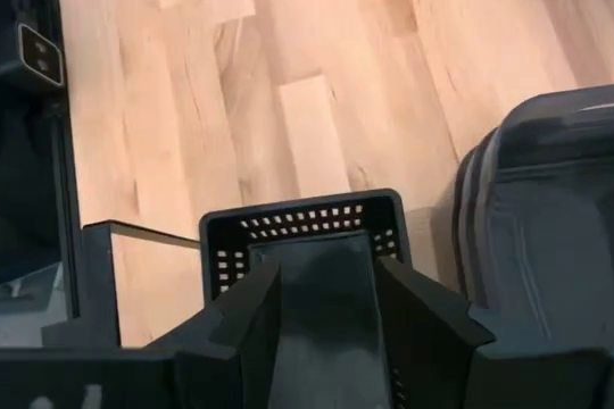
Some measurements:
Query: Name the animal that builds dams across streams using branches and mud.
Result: The beaver
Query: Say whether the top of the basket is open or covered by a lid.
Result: Open, with no lid
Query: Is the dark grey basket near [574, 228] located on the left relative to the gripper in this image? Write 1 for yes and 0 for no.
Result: 0
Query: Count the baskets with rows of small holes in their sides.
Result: One
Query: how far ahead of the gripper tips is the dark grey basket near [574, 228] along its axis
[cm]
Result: 16 cm.
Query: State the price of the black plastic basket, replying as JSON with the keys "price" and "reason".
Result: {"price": null, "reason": "The photo doesn't show what the basket cost."}
